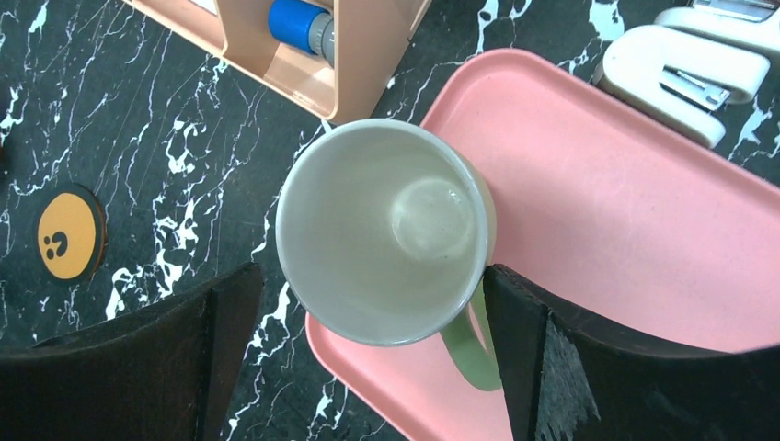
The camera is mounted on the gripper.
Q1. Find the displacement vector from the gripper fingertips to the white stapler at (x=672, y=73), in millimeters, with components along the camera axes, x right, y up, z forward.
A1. (139, 88, 34)

